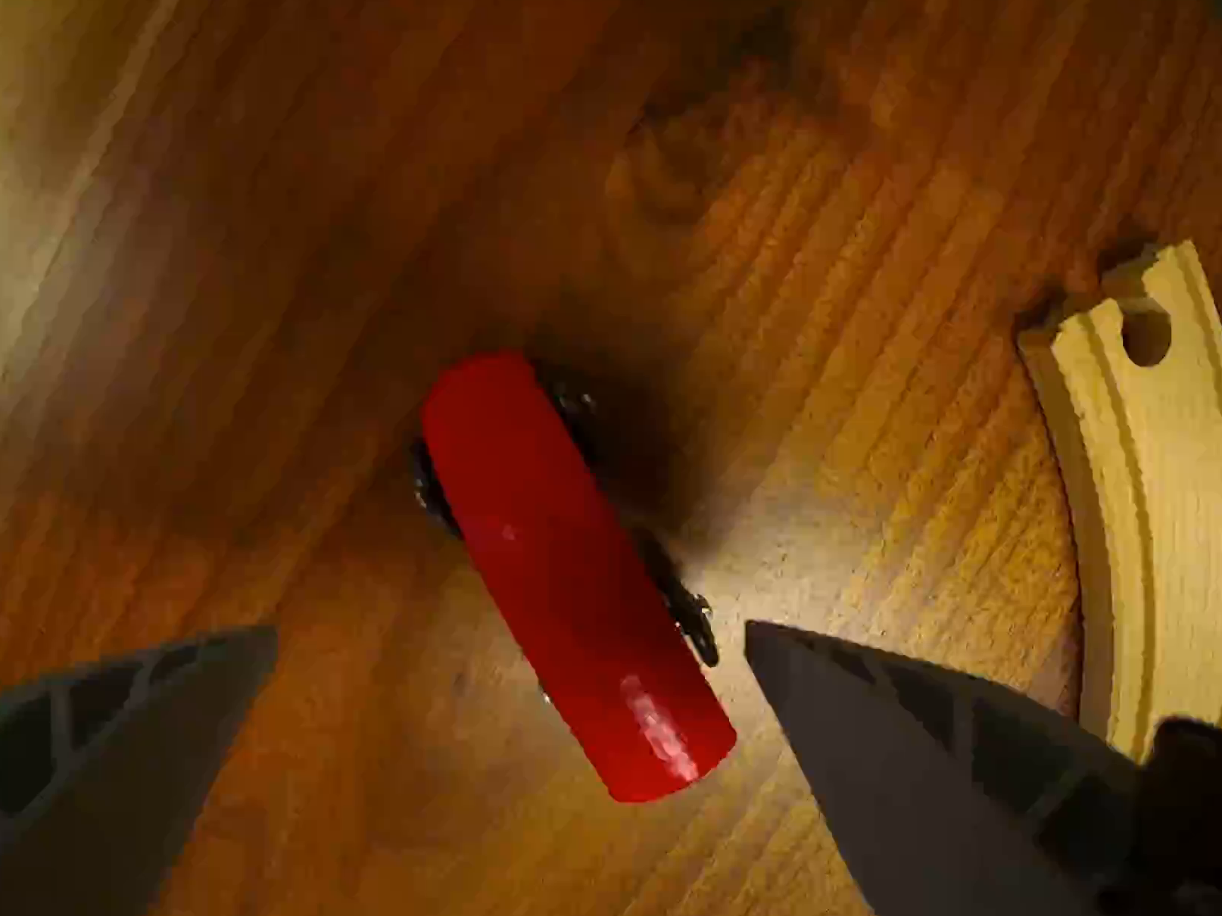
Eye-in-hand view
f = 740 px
The red train at (565, 585) measures 2.3cm across.
